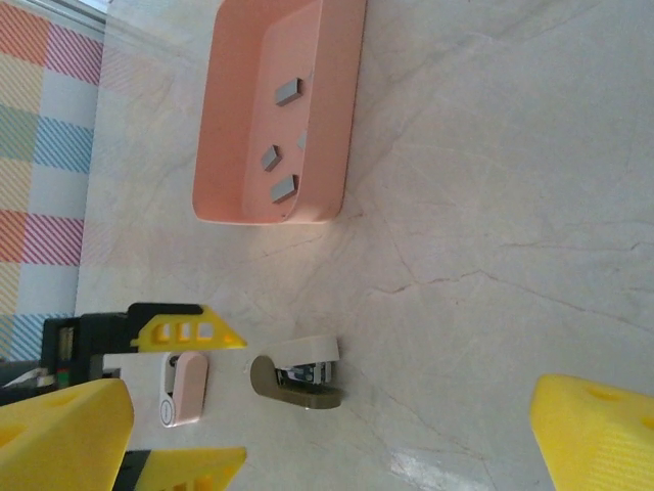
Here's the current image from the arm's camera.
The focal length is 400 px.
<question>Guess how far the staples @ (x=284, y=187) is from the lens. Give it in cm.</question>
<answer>29.2 cm</answer>
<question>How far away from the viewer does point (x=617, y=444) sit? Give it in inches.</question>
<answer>2.6 in</answer>
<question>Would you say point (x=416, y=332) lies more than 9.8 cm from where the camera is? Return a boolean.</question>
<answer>true</answer>
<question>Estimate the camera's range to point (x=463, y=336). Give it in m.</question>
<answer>0.195 m</answer>
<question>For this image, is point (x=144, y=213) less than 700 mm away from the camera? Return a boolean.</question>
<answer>true</answer>
